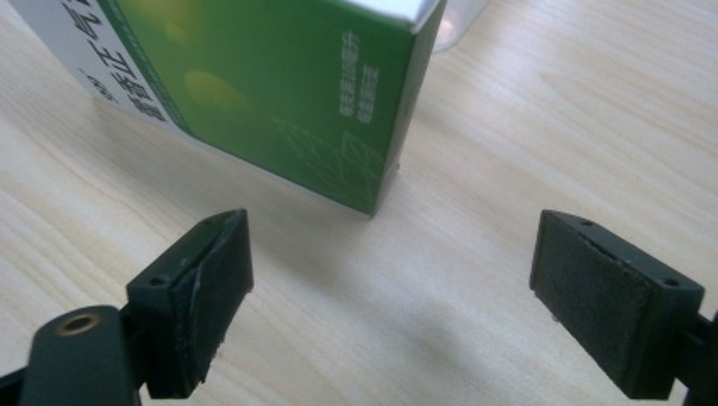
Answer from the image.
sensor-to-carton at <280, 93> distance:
10.1 centimetres.
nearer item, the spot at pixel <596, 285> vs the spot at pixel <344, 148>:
The spot at pixel <596, 285>.
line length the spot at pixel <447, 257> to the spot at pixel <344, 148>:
6.7 centimetres.
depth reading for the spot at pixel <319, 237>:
14.8 centimetres.
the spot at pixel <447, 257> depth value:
14.9 centimetres.
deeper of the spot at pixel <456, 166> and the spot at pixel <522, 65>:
The spot at pixel <522, 65>.
